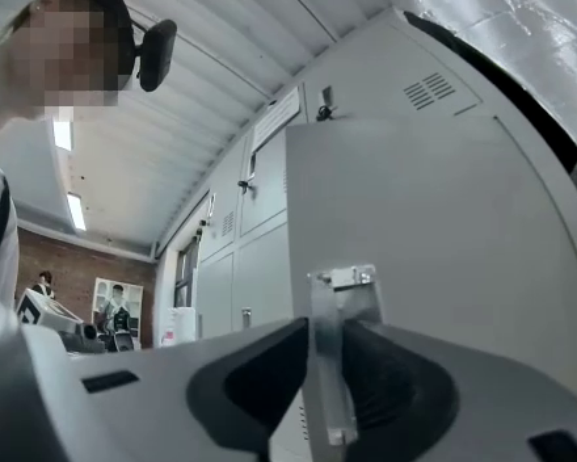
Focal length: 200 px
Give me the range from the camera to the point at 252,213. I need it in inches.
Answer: ~19.5 inches
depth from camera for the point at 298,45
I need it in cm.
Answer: ~115.0 centimetres
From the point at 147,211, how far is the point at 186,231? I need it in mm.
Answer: ~789 millimetres
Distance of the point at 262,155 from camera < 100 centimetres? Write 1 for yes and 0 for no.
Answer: 1
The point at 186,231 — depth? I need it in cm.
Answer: ~324.2 centimetres
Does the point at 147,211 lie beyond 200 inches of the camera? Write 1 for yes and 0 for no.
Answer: 0
